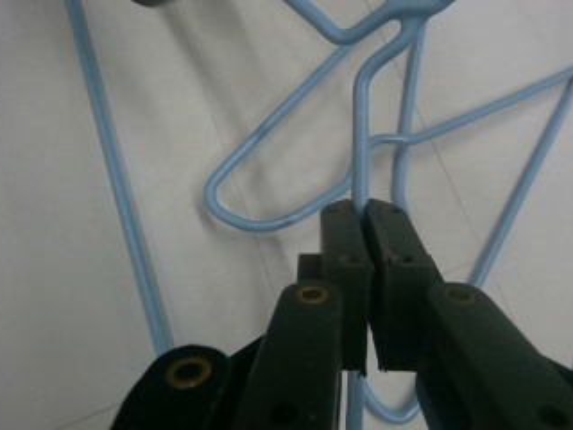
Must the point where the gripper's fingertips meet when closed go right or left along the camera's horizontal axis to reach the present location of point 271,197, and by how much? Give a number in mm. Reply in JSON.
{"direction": "left", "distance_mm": 25}

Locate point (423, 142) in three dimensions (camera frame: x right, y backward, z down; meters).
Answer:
(0.064, -0.176, -0.034)

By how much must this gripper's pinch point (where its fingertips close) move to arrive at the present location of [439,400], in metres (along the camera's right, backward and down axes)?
(0.006, 0.047, 0.025)

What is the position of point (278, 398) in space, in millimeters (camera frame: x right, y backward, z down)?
(-1, -49, 23)

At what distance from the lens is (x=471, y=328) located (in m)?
0.059

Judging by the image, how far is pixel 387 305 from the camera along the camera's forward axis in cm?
7.4

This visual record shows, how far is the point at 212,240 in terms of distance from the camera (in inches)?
6.05

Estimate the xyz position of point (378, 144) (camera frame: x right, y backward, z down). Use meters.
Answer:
(0.042, -0.172, -0.032)

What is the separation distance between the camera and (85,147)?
0.517 feet

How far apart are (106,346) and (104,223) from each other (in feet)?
0.145

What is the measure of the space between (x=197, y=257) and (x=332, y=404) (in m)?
0.111

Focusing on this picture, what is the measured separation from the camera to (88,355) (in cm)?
13.9

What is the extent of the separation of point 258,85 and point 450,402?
0.486 feet

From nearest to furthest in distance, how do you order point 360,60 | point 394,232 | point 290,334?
point 290,334
point 394,232
point 360,60

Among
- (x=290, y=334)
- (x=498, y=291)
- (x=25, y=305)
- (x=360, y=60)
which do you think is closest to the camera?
(x=290, y=334)

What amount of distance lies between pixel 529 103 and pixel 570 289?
0.095 m

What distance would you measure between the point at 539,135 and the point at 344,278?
0.554ft

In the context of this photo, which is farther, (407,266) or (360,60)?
(360,60)

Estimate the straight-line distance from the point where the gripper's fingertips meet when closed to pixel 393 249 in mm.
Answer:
34

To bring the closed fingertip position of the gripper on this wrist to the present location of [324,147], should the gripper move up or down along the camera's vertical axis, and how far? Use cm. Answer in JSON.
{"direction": "up", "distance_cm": 3.6}

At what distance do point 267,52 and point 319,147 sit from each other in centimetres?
5.1

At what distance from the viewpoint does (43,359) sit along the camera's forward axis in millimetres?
138

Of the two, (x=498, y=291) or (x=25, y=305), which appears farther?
(x=498, y=291)

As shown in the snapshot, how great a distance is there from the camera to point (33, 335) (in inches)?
5.47

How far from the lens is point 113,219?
15.2cm

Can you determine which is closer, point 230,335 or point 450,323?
point 450,323

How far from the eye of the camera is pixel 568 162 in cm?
18.3
